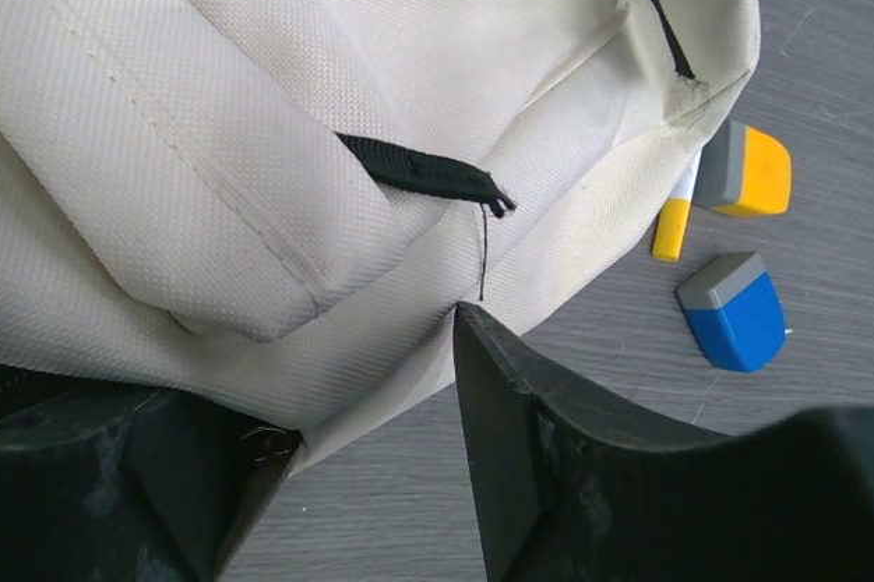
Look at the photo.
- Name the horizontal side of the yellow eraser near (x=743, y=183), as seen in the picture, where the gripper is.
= left
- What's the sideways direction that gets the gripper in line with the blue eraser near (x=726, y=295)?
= right
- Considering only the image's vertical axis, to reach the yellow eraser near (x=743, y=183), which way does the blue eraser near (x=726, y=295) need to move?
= up
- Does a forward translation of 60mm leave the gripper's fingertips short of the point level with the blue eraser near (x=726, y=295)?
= Yes.
